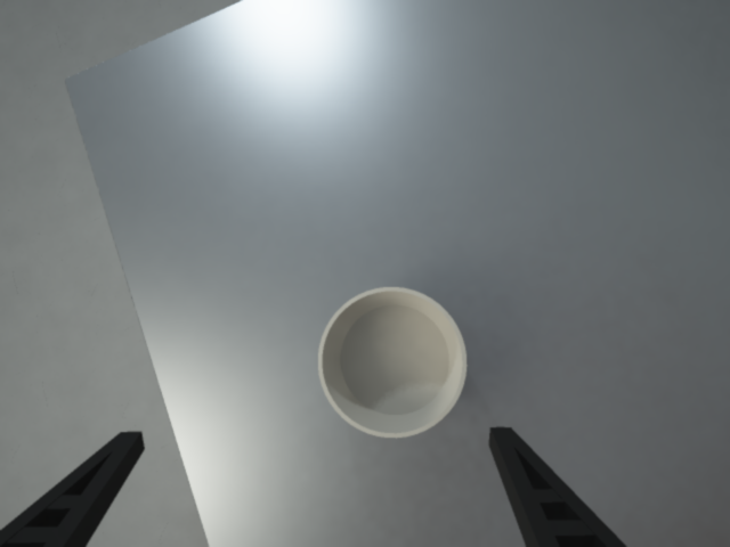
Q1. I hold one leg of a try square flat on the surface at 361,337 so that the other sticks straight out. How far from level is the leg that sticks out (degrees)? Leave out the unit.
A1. 90

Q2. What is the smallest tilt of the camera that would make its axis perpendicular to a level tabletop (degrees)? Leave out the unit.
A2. 10

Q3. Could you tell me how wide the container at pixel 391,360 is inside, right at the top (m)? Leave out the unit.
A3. 0.094

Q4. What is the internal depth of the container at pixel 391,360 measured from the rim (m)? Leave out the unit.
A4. 0.039

